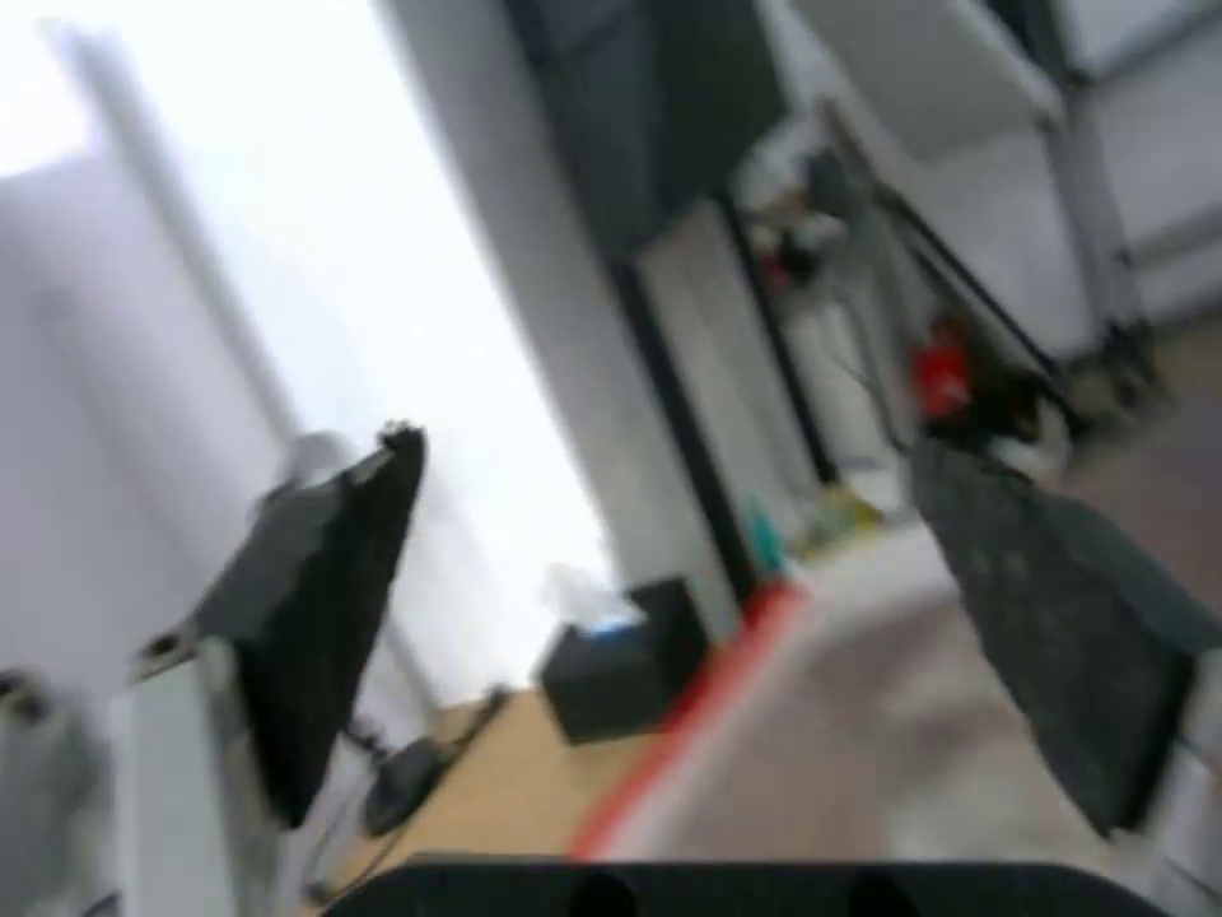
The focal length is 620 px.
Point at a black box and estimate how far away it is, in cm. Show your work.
Location: (612, 685)
Opposite edges: (550, 705), (703, 628)
Apparent span = √((703 − 550)² + (705 − 628)²) = 171 px
Actual span ≈ 22.2 cm
Depth = focal length × actual span / apparent span = 620 × 22.2 / 171 = 80.5 cm
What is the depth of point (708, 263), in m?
1.224
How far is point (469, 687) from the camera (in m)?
1.178
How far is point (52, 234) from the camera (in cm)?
112.4
